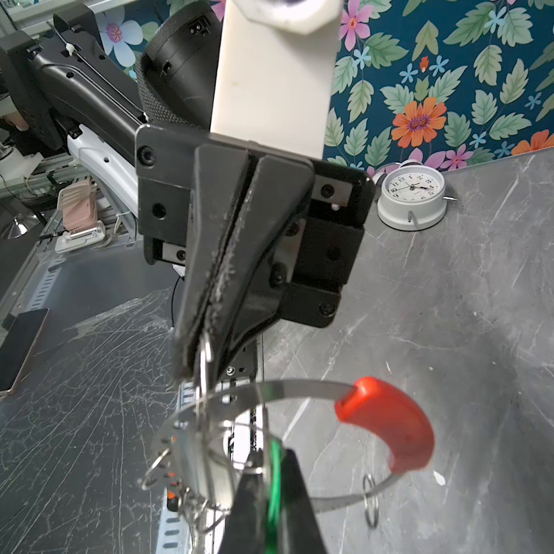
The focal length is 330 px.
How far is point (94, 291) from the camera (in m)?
0.660
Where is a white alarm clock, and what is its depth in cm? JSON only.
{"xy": [413, 204], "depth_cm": 54.9}
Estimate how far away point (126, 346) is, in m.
0.553
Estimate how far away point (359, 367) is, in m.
0.445
